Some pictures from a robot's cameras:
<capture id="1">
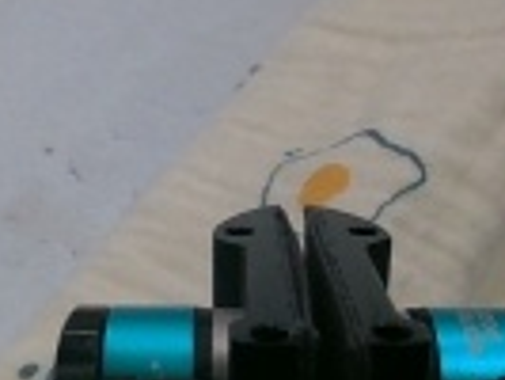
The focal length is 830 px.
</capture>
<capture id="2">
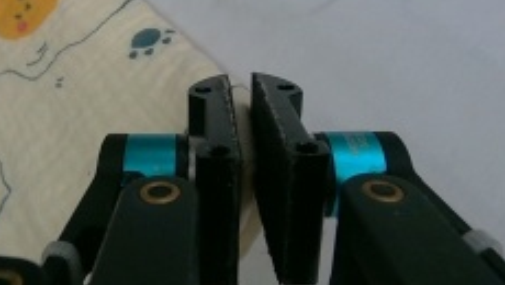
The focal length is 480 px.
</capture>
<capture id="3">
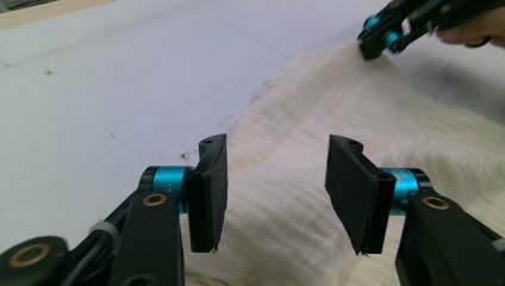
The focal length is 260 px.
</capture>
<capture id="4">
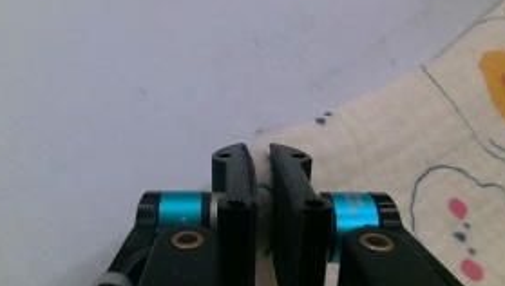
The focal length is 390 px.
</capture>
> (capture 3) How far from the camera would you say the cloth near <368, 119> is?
approx. 236 mm
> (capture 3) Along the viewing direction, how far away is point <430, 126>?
approx. 243 mm
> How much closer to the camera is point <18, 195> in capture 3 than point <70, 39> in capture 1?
56 mm
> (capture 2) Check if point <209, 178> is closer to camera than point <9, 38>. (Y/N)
Y
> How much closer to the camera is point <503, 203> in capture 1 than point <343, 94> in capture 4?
27 mm
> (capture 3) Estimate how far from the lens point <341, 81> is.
approx. 253 mm
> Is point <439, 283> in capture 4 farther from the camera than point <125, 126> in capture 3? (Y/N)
N
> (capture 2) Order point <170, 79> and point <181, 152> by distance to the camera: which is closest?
point <181, 152>
